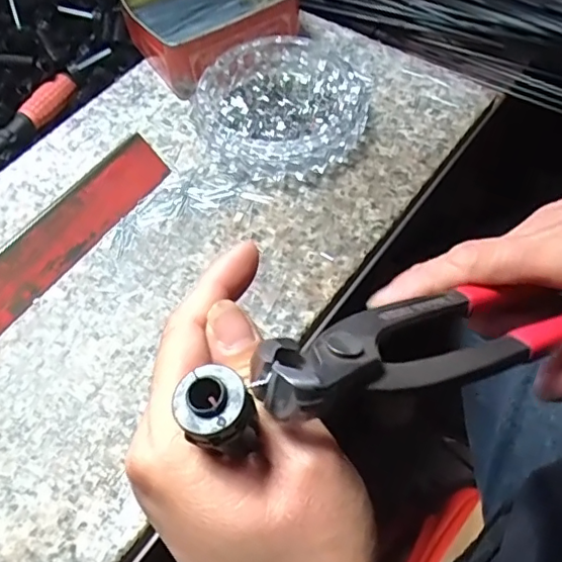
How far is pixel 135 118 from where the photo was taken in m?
0.46

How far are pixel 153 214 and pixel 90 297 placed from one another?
7.3 cm

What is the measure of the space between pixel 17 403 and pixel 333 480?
24.3 cm

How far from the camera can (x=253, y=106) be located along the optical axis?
0.44 m

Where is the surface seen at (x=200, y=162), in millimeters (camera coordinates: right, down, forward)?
(-59, -87, 427)

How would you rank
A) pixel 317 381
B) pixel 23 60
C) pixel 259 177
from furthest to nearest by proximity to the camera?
pixel 23 60
pixel 259 177
pixel 317 381

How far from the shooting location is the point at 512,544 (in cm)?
31.5

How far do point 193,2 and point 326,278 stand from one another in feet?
0.96

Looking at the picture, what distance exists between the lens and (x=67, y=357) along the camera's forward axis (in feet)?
1.15

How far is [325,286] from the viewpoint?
0.37 meters

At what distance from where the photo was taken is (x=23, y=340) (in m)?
0.36

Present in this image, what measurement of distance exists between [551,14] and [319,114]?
236mm

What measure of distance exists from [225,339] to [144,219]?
0.798 feet

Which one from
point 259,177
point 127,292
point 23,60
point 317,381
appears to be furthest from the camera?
point 23,60

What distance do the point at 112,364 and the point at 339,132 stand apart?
0.22m

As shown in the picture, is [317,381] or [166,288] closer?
[317,381]

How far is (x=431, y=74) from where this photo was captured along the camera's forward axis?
0.47 metres

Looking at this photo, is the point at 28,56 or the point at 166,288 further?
the point at 28,56

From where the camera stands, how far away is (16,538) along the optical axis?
0.30m

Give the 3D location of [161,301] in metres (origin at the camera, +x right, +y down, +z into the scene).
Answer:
(-0.076, 0.013, 0.367)

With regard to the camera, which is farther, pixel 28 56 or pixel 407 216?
pixel 28 56

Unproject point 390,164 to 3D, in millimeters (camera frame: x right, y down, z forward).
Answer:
(79, -84, 419)

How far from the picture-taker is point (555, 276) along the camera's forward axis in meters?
0.21
